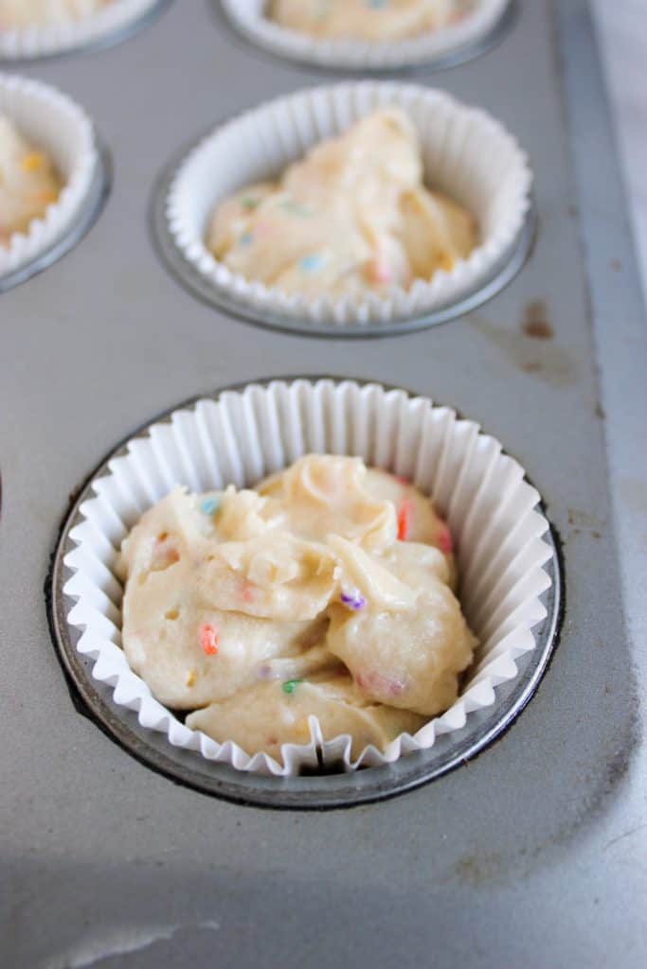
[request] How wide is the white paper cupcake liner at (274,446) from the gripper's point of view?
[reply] 6.7 centimetres.
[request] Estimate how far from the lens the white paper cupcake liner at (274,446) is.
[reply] 20.1 centimetres.
